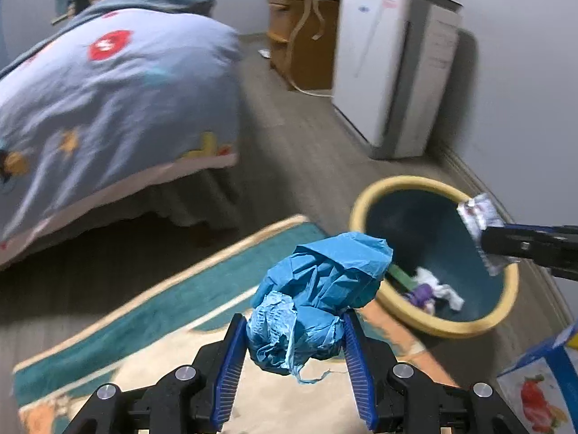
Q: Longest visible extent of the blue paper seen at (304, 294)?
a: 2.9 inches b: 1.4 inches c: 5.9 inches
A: a
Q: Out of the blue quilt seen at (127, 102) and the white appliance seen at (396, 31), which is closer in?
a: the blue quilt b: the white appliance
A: a
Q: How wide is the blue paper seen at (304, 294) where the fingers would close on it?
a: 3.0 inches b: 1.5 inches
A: b
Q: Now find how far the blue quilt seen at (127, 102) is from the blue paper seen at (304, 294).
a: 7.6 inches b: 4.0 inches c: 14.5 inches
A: c
